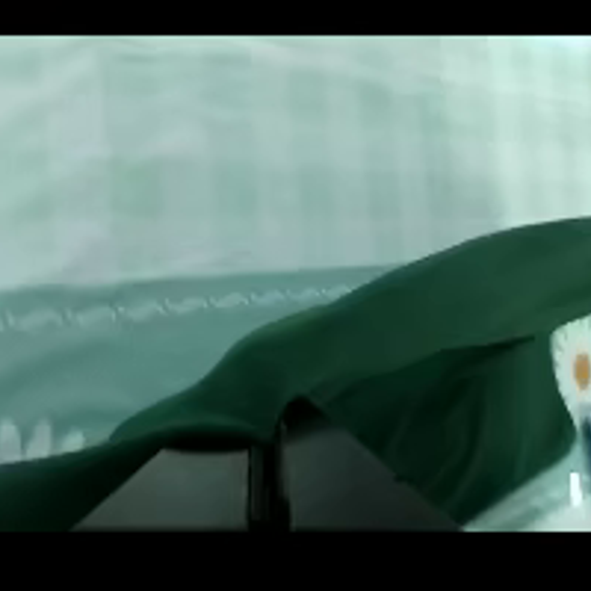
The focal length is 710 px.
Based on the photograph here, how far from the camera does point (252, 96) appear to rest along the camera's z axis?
0.520 metres

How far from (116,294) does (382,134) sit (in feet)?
0.928

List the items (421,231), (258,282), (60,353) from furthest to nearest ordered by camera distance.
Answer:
(421,231) > (258,282) > (60,353)

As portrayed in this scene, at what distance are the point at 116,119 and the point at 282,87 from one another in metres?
0.144

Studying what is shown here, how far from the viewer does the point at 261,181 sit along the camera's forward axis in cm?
51.8

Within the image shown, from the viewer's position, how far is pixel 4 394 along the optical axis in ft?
1.281

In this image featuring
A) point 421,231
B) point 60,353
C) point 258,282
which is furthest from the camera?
point 421,231

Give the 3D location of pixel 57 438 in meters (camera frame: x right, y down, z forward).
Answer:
(-0.138, 0.083, 0.409)

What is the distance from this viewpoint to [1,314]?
1.291ft

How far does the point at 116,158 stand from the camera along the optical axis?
1.465 feet

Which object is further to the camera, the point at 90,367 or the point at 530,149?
the point at 530,149

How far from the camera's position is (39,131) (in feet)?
1.366

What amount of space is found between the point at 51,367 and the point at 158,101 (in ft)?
0.617

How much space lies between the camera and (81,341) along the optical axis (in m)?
0.422

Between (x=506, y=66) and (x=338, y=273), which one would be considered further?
(x=506, y=66)

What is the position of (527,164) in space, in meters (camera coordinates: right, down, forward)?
(0.240, -0.136, 0.741)

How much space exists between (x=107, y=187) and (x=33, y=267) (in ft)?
0.230

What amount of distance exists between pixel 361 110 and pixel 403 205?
8.8cm

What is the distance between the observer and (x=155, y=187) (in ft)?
1.515

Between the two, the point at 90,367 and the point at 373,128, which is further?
the point at 373,128

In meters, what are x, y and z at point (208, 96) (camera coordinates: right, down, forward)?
(-0.061, -0.140, 0.495)

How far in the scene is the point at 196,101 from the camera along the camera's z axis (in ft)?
1.600

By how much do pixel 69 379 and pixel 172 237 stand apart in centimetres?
11.5
